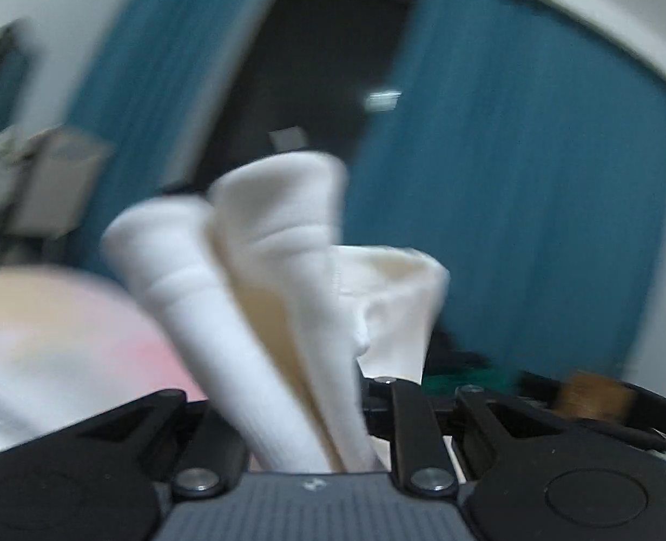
From the viewpoint of this photo, the spot at (539, 190) is 1.49 m away.
Between the spot at (468, 259) and the spot at (103, 315), the nearer to the camera turns out to be the spot at (103, 315).
Looking through the camera, the spot at (149, 72) is about 1.68 m away.
distance from the spot at (539, 190) to the spot at (612, 56) is roughly 0.88 m
The distance between the camera and the spot at (612, 56) comes out to 1.40 m.
